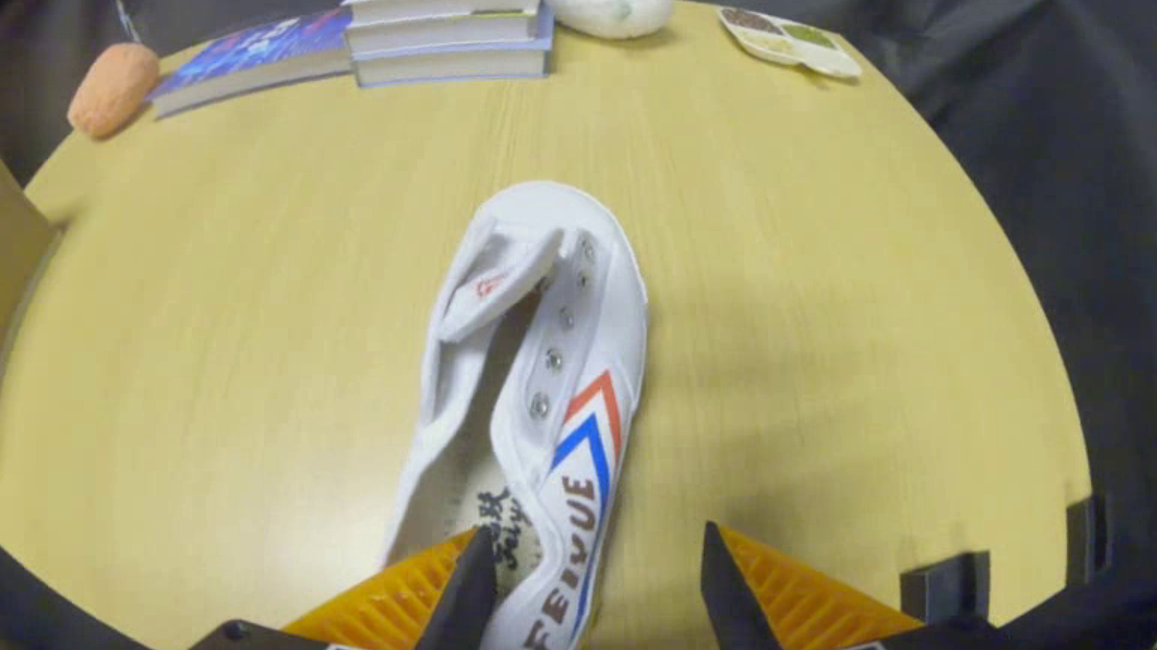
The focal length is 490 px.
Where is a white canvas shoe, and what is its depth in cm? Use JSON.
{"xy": [476, 484], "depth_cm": 18.8}
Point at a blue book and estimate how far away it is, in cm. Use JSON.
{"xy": [462, 59], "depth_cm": 33.1}
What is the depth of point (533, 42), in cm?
33.0
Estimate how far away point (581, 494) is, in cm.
17.1
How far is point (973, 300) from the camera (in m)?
0.322
